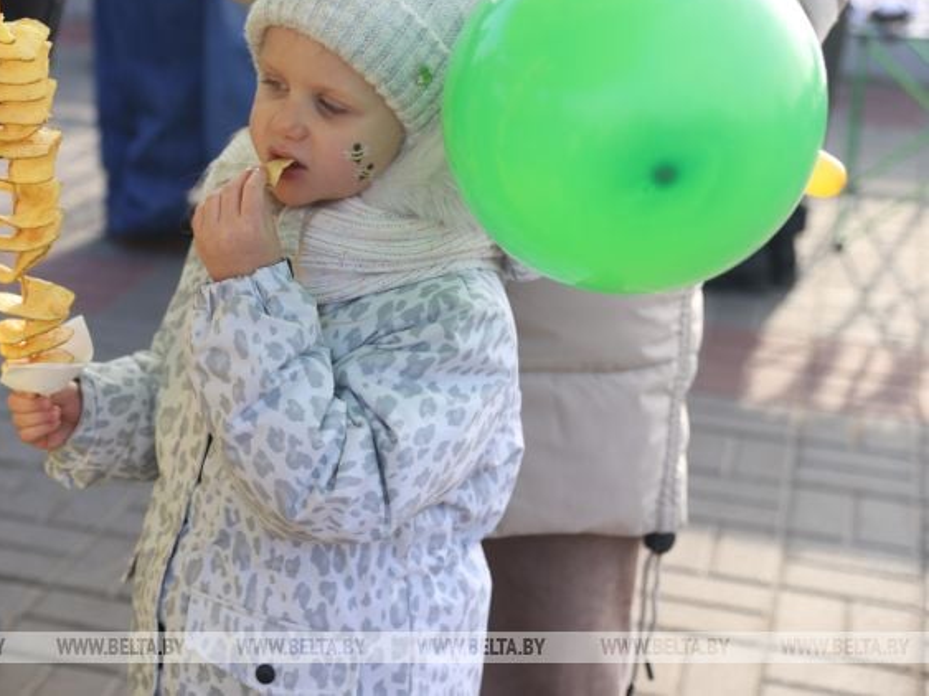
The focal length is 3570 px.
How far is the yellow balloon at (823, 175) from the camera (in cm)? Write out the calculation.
Edge pixels: (825, 150), (808, 197)
Real size ≈ 3.5 cm
Size in the image = √((825 - 808)² + (197 - 150)²) = 50 px
Distance = focal length × real size / size in the image = 3570 × 3.5 / 50 = 249.9 cm
